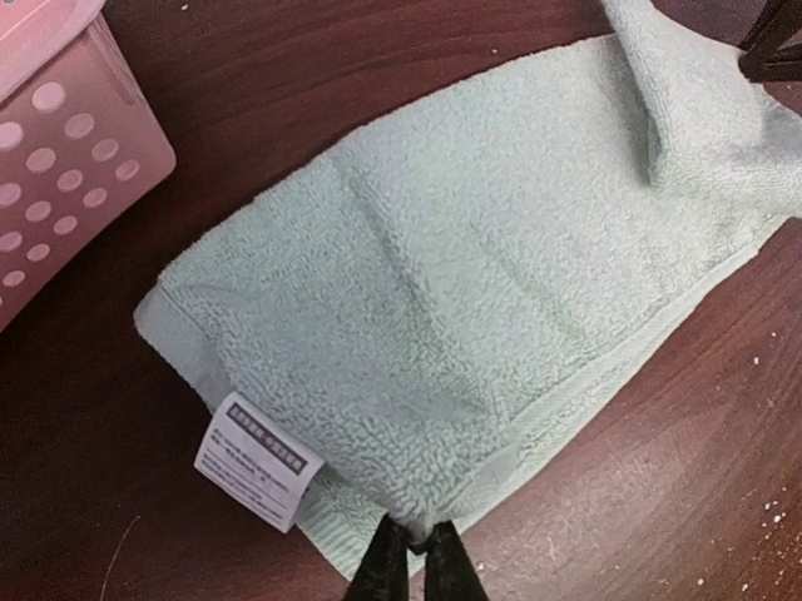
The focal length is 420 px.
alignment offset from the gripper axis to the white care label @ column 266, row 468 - 4 cm to the left, 1 cm up.
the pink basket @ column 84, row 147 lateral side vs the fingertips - Left.
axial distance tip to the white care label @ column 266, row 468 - 1 cm.
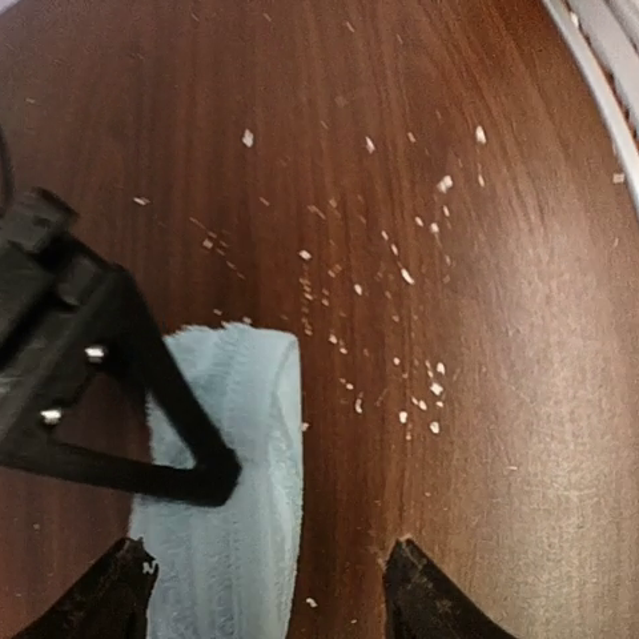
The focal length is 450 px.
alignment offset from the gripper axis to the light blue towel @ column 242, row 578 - 1 cm to the left, 7 cm down.
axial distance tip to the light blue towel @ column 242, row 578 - 5 cm.
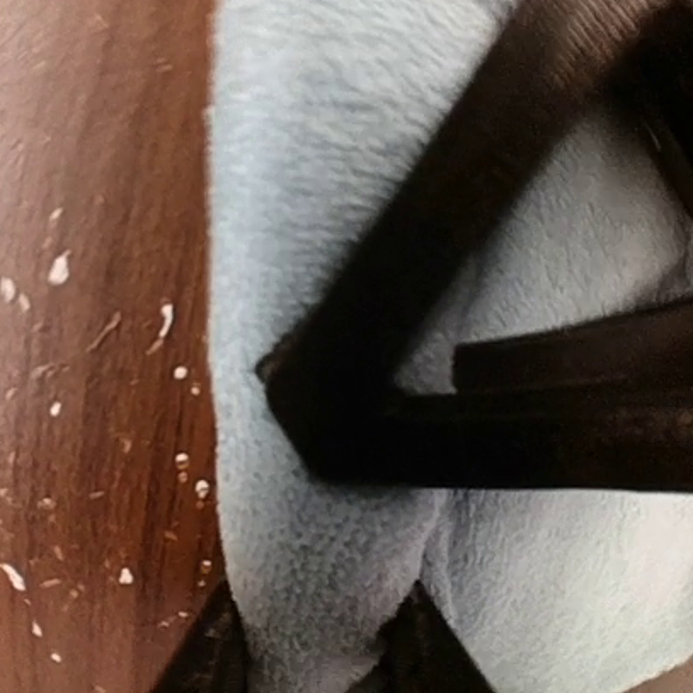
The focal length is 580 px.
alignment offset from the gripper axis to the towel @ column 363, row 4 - 1 cm to the right, 10 cm up.
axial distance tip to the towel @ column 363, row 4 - 2 cm.
